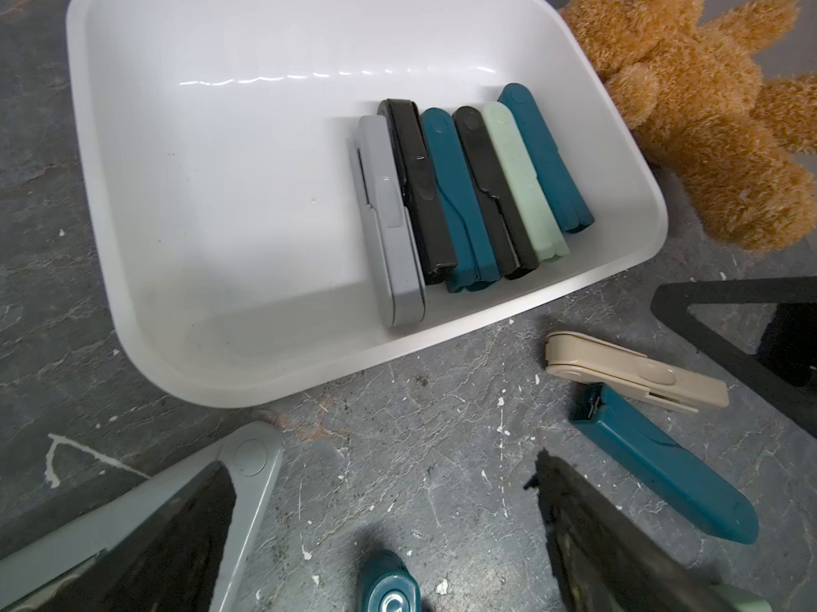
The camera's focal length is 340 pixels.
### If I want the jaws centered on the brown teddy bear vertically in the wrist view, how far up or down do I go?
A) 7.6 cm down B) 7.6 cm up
B) 7.6 cm up

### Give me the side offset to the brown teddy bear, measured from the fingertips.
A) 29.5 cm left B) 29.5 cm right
B) 29.5 cm right

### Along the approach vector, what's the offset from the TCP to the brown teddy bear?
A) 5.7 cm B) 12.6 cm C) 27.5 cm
C) 27.5 cm

